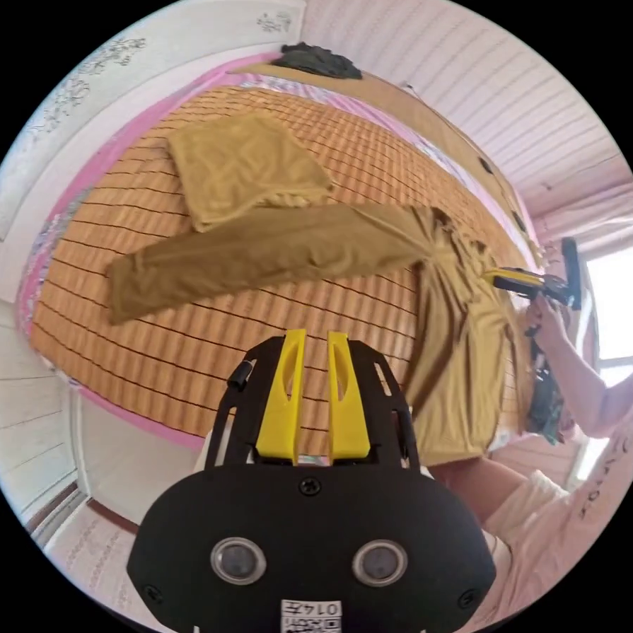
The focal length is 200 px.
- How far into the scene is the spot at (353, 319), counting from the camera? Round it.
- Estimated at 31 cm.
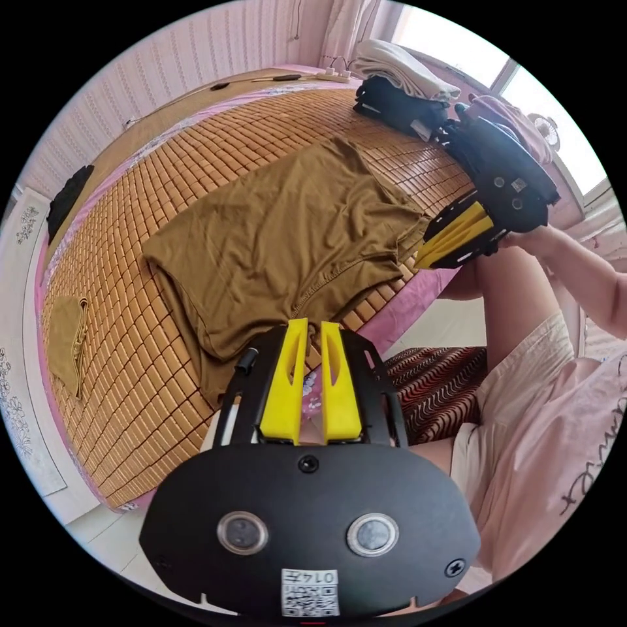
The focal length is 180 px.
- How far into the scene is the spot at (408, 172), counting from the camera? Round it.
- Estimated at 35 cm.
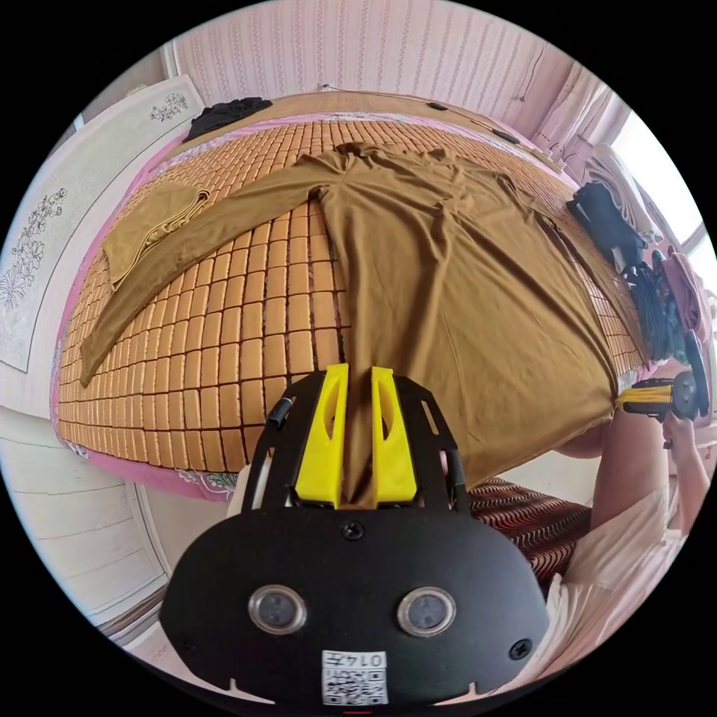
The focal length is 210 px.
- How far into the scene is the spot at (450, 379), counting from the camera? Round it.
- Estimated at 21 cm.
